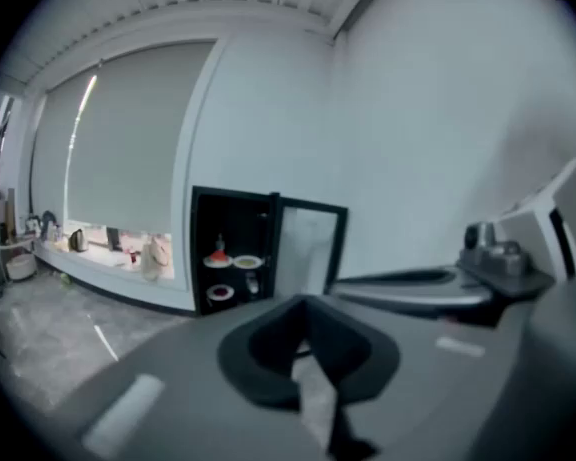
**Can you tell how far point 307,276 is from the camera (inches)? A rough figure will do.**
~32 in

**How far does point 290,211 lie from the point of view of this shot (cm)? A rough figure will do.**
~66 cm

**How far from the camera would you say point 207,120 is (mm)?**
~825 mm

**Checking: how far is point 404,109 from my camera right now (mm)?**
~412 mm

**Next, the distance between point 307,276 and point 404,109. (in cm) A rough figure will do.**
~94 cm

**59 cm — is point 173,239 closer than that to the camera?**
no

